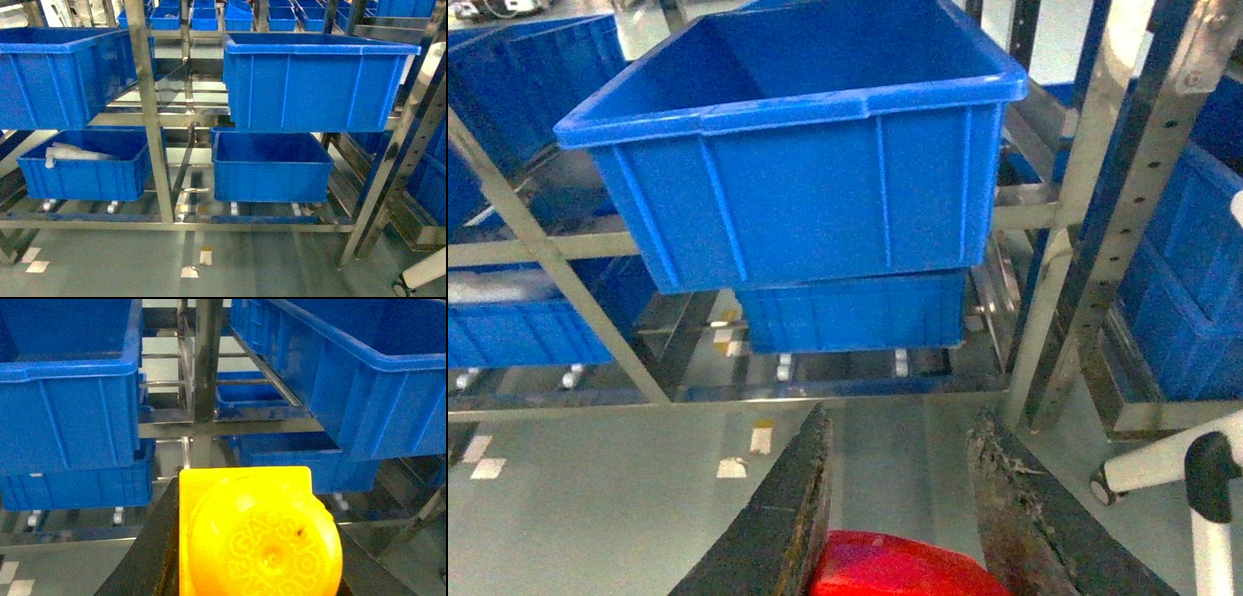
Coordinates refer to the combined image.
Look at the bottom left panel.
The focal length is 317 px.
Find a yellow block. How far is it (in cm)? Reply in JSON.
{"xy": [258, 538], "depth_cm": 6.2}
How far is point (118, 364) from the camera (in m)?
0.362
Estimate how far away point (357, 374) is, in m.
0.432
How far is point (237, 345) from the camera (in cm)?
123.7
